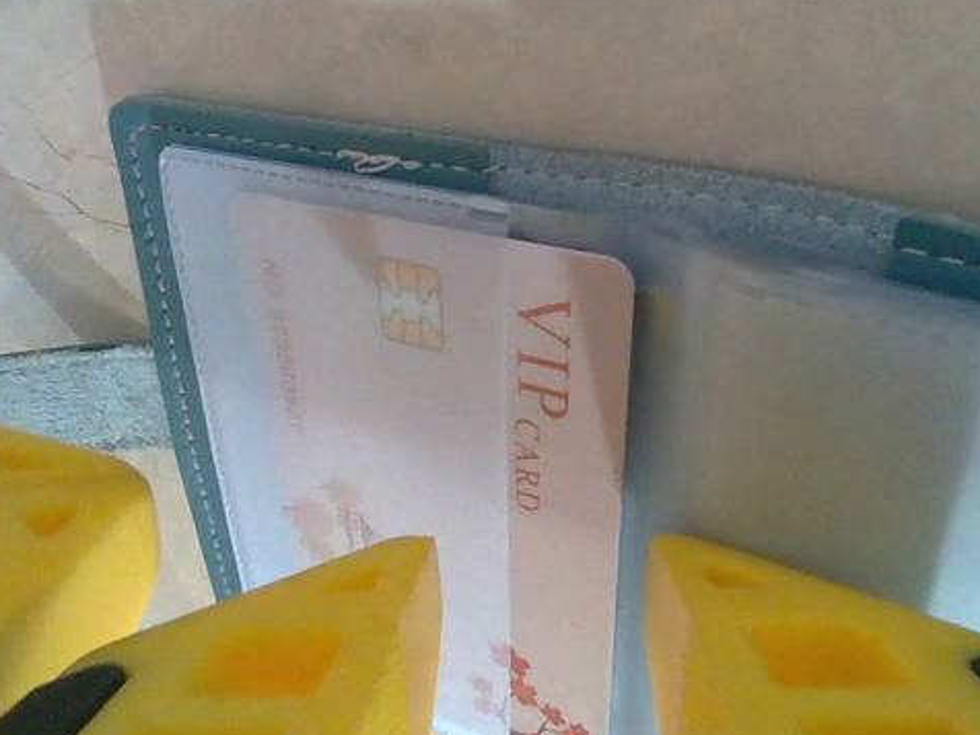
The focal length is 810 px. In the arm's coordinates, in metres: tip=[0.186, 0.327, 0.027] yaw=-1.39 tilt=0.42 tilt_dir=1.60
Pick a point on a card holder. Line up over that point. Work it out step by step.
Card holder: pixel (937, 414)
Where the gripper would land: (567, 531)
Gap right in the image ≈ 0.037 m
Gap up in the image ≈ 0.028 m
Image right, in the arm's axes = (cos(yaw), sin(yaw)) = (cos(-1.39), sin(-1.39)) = (0.180, -0.984)
Image up, in the arm's axes = (-sin(yaw), cos(yaw)) = (0.984, 0.180)
Move = gap right × image right + gap up × image up = 0.037 × (0.180, -0.984) + 0.028 × (0.984, 0.180) = (0.034, -0.031) m
New position = tip + move = (0.186, 0.327) + (0.034, -0.031) = (0.220, 0.296) m
Length of the move = √(0.034² + (-0.031)²) = 0.046 m
Lined up already (within 0.02 m)? 0.046 ≥ 0.02, so no
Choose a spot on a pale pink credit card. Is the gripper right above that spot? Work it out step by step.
Pale pink credit card: pixel (443, 371)
Where the gripper would land: (567, 531)
Gap right in the image ≈ -0.017 m
Gap up in the image ≈ 0.019 m
Image right, in the arm's axes = (cos(yaw), sin(yaw)) = (cos(-1.39), sin(-1.39)) = (0.180, -0.984)
Image up, in the arm's axes = (-sin(yaw), cos(yaw)) = (0.984, 0.180)
Move = gap right × image right + gap up × image up = -0.017 × (0.180, -0.984) + 0.019 × (0.984, 0.180) = (0.016, 0.020) m
New position = tip + move = (0.186, 0.327) + (0.016, 0.020) = (0.202, 0.347) m
Length of the move = √(0.016² + 0.020²) = 0.026 m
Lined up (within 0.02 m)? 0.026 ≥ 0.02, so no
